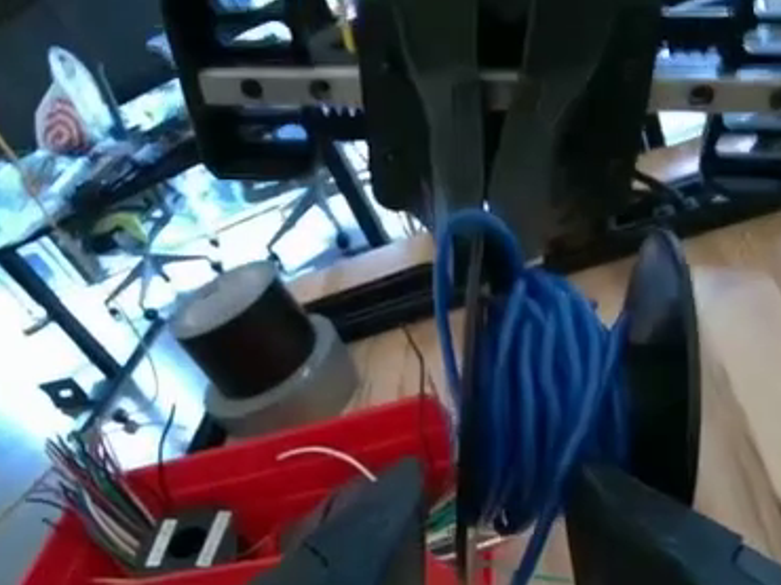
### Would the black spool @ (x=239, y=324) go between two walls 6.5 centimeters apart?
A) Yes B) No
B

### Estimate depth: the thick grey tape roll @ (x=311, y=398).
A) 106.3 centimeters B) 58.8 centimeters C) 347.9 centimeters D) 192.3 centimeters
B

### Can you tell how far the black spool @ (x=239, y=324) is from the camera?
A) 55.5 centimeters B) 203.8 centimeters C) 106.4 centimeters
A

